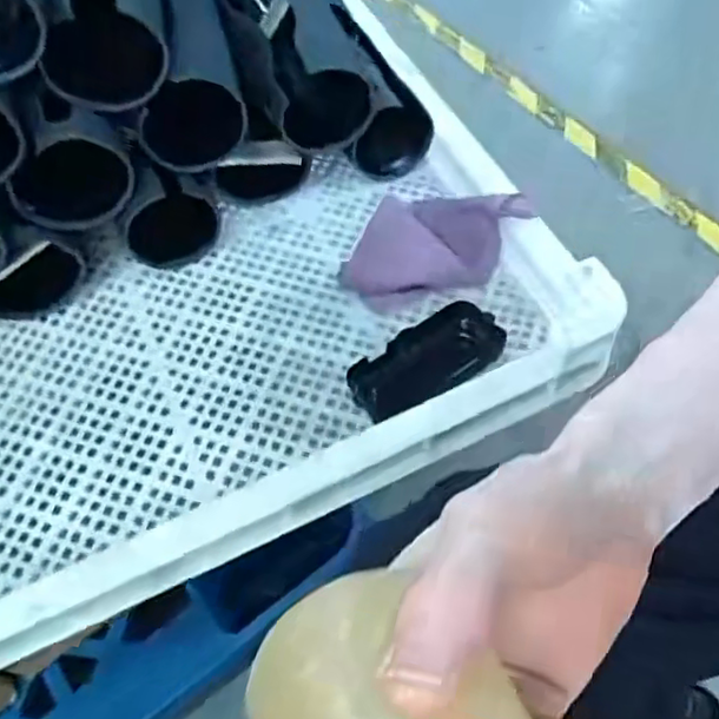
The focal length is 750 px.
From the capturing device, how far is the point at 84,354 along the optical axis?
0.57 metres

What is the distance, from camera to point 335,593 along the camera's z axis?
21.6 centimetres

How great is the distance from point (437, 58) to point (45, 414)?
1.08 metres

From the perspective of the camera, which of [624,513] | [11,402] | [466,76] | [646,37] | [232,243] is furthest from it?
[646,37]

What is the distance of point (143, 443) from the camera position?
524 millimetres

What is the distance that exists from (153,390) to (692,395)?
1.224 ft

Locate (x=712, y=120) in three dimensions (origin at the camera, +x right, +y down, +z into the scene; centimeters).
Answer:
(85.9, -58.0, 176.3)

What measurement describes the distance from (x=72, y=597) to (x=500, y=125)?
1.05 m

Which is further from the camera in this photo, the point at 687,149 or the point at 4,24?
the point at 687,149

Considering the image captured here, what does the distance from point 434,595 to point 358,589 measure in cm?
3.1

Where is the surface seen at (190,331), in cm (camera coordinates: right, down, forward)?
(-12.3, -2.0, 56.7)

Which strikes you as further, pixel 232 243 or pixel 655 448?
pixel 232 243

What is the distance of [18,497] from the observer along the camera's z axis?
0.51 meters

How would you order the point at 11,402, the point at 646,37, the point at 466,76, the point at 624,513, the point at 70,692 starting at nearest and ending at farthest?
the point at 624,513 < the point at 11,402 < the point at 70,692 < the point at 466,76 < the point at 646,37

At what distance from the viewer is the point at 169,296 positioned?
58.5 cm

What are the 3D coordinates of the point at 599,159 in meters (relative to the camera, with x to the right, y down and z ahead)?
(0.404, -0.336, 1.237)

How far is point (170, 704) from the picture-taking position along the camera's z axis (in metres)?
0.78

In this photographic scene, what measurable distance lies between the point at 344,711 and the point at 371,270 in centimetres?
38.8

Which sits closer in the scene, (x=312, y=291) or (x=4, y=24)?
(x=4, y=24)

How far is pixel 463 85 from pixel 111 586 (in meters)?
1.12

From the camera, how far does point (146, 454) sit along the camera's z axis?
0.52 m

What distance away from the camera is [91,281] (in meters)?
0.60

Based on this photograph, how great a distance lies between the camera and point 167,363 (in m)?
0.55
